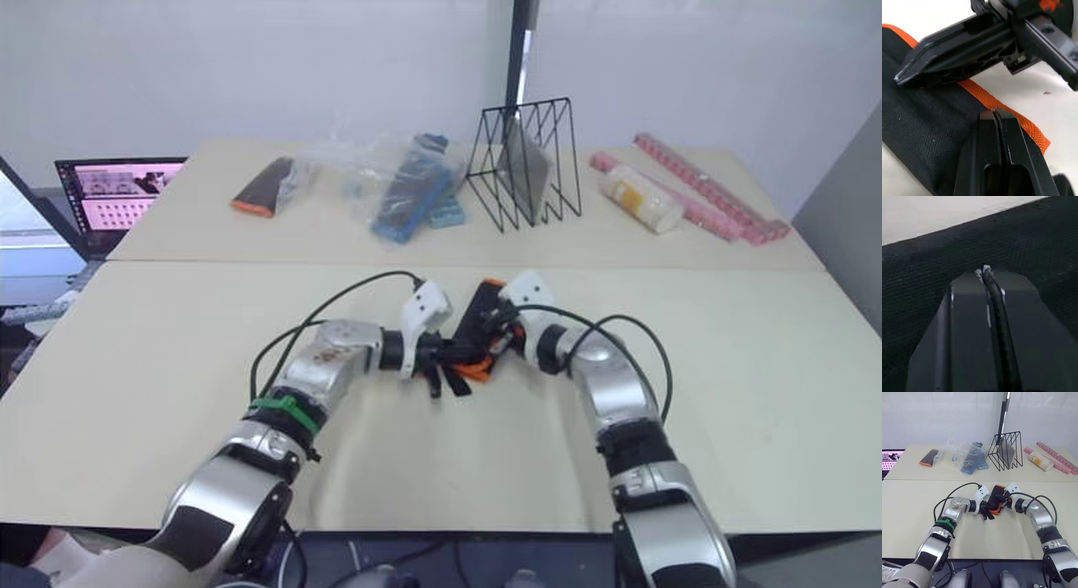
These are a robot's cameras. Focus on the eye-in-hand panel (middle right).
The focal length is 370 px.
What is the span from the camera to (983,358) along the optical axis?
64 mm

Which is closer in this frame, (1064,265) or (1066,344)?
(1066,344)

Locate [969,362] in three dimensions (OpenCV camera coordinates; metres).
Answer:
(-0.002, 0.011, 0.063)

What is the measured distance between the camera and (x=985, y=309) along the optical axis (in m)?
0.073

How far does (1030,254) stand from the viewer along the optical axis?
11.9 cm

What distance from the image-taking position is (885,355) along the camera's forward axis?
0.307 feet

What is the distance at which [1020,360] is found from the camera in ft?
0.206

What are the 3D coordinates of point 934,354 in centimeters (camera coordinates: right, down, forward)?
(-0.8, 1.1, 6.7)

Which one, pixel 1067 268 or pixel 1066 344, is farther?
pixel 1067 268

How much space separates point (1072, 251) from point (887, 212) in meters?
0.067

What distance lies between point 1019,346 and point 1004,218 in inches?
2.94

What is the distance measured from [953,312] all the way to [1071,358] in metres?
0.022

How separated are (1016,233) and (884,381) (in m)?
0.064

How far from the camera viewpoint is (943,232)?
0.124m

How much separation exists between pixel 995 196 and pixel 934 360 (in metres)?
0.094

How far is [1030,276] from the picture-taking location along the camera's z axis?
0.372ft

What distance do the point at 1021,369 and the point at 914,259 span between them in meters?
0.061

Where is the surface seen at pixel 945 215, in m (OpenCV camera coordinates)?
(-0.013, -0.029, 0.135)

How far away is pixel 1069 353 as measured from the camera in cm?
6.7

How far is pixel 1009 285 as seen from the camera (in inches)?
3.13
